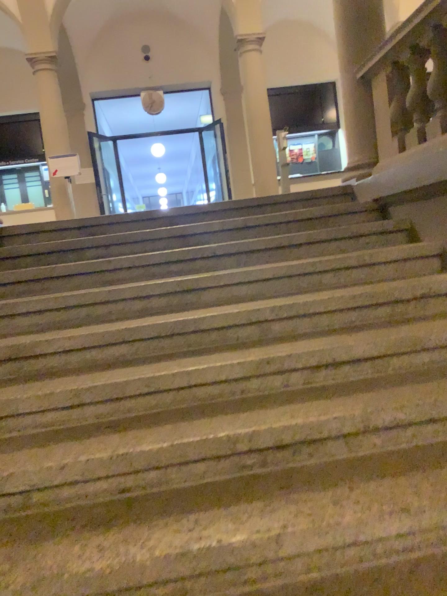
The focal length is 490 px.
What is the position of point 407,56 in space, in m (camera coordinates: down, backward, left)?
(-1.57, -3.28, -1.23)

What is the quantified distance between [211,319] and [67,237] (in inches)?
56.8

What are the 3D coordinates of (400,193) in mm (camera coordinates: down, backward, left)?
(-585, -2938, -1060)

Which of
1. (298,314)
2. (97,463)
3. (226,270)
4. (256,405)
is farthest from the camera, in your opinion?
(226,270)

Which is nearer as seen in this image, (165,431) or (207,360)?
(165,431)

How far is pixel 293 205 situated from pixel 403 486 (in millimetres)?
2291

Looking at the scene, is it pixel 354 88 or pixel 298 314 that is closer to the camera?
pixel 298 314

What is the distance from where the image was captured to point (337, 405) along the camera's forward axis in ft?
5.54

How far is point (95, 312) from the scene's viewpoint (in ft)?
7.88

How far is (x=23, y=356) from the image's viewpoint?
218cm

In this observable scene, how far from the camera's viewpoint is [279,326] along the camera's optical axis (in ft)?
7.27

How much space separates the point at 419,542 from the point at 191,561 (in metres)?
0.62

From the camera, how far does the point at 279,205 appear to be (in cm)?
343

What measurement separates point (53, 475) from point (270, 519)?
2.30 ft

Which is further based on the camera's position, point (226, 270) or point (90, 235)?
point (90, 235)

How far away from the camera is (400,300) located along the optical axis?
2.26 meters

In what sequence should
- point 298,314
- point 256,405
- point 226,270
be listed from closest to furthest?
point 256,405
point 298,314
point 226,270

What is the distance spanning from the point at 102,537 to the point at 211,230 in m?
2.14

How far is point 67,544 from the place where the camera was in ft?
4.36

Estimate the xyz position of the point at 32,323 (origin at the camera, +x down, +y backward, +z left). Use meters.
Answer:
(0.15, -2.36, 0.91)

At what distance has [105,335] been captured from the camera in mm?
2229

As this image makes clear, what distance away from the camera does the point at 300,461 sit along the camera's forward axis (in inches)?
64.1

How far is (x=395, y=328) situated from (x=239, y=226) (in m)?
1.41
